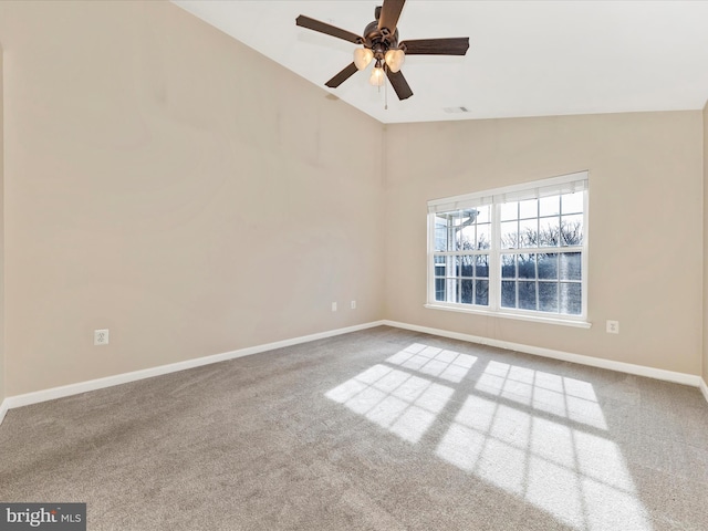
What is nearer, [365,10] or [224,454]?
[224,454]

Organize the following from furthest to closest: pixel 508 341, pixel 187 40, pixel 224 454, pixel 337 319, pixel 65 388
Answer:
pixel 337 319
pixel 508 341
pixel 187 40
pixel 65 388
pixel 224 454

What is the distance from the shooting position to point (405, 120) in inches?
175

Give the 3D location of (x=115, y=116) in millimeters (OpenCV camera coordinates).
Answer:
(-1957, -1221, 2506)

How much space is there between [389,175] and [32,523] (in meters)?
4.80

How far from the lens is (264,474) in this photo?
1502mm

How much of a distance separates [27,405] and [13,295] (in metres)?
0.79

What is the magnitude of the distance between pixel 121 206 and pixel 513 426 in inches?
133

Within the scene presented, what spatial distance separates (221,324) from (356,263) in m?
2.07

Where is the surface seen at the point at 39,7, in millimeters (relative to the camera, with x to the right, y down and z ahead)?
(-2290, -1879, 2221)

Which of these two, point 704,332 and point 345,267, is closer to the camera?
point 704,332

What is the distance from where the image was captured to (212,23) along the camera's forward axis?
3035 mm

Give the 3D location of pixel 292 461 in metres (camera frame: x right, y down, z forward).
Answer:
(-0.32, 1.02, 1.59)

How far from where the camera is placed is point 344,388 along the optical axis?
8.16ft

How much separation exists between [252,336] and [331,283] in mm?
1259

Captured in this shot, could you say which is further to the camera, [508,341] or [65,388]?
[508,341]

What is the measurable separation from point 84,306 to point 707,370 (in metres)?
4.89

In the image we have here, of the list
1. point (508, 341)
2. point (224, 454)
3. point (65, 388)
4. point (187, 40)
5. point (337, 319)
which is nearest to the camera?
point (224, 454)

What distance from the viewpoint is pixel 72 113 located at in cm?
233

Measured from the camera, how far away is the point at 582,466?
1.55m

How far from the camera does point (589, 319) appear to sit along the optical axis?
3070 mm

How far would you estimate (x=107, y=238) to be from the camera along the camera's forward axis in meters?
2.49

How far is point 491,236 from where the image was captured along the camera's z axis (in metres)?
3.90
